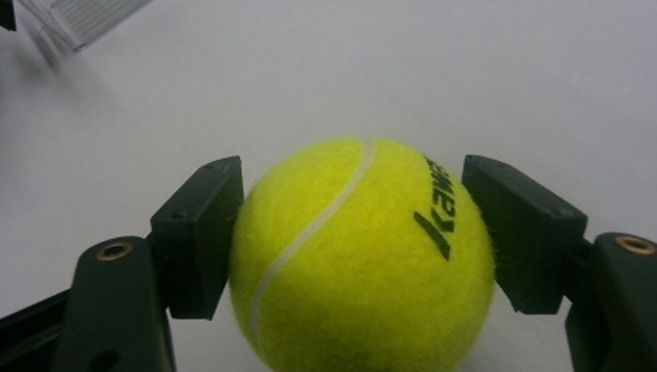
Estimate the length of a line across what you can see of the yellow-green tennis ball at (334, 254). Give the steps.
True span ≈ 6.2 cm
Endpoints: (231, 254), (491, 254)
Apparent span = 491 - 231 = 260 px
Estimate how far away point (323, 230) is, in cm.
6.8
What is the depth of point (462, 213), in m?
0.077
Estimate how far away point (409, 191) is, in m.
0.072
